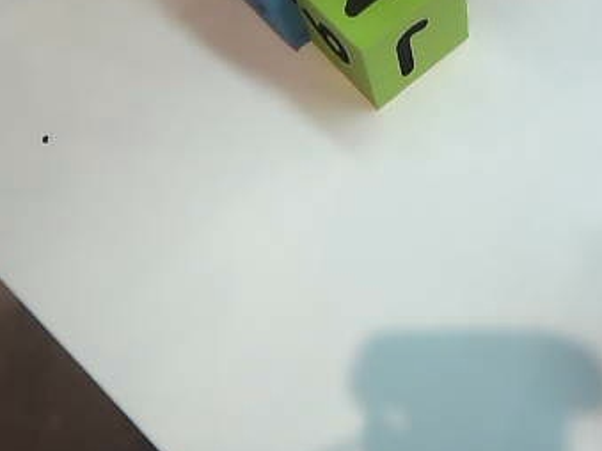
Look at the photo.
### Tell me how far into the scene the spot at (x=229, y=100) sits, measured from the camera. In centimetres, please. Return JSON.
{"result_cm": 37.4}

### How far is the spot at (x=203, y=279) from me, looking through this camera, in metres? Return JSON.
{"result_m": 0.347}

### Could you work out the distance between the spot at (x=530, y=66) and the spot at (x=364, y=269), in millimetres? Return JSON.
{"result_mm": 111}

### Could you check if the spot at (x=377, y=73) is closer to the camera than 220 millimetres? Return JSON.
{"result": false}

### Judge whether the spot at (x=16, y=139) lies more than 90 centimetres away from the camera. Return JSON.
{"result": false}

